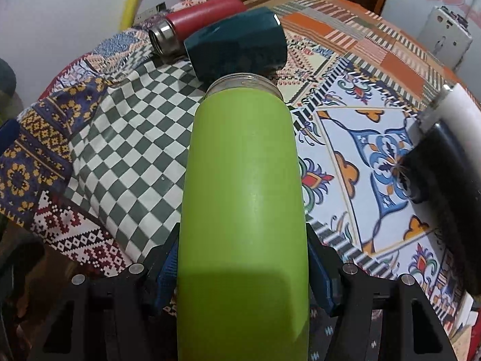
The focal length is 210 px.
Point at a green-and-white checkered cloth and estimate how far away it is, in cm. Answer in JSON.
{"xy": [125, 161], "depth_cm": 16.8}
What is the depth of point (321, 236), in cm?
14.2
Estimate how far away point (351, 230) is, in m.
0.14
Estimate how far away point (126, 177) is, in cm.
16.1
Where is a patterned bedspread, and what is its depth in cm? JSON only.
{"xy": [356, 141], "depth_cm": 17.7}
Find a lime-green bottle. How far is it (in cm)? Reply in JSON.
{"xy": [244, 209], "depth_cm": 8.3}
